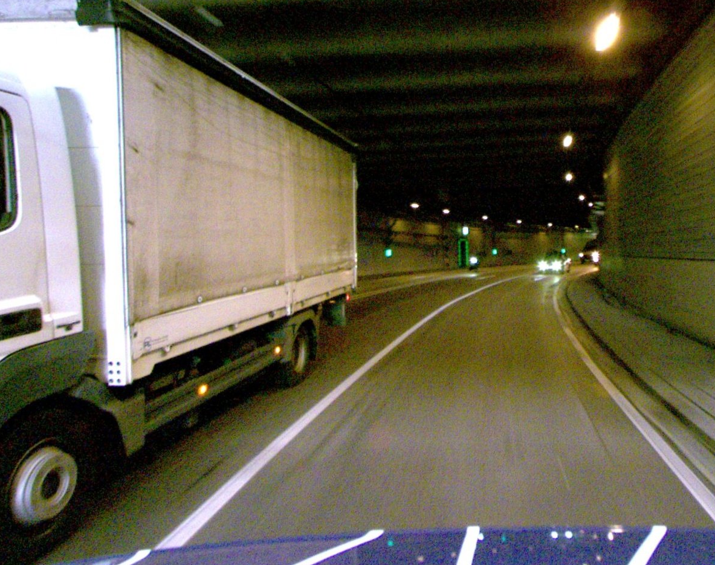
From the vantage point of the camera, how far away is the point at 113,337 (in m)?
3.59

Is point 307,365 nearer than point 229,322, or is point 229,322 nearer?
point 229,322

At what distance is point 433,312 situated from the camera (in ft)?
47.6

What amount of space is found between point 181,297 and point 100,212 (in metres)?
0.83

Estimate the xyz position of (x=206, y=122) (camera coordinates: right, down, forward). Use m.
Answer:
(-1.07, -1.21, 4.43)

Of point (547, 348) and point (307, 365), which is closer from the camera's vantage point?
point (307, 365)

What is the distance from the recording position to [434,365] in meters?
8.04

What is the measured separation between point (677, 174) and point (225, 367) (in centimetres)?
776

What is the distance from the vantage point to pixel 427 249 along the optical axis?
4088cm

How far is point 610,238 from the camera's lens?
54.1 feet

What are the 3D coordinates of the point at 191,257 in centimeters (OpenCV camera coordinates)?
(-111, -18, 427)

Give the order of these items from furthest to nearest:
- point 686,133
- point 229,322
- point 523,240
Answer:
point 523,240
point 686,133
point 229,322

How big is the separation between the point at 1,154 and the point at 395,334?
28.0 feet

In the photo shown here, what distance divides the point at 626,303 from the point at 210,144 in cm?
1242

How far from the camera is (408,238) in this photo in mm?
38243

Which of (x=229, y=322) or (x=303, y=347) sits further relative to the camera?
(x=303, y=347)

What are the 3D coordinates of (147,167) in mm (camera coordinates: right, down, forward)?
(-1236, -722, 3729)

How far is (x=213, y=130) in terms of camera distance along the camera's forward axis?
453 centimetres

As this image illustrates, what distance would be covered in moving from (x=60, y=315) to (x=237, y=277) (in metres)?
1.71

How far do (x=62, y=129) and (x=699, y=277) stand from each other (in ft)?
26.4

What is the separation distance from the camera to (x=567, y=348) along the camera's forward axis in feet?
29.4

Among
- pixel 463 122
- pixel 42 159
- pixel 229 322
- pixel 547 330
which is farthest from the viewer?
pixel 463 122

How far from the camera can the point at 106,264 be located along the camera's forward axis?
11.7 ft
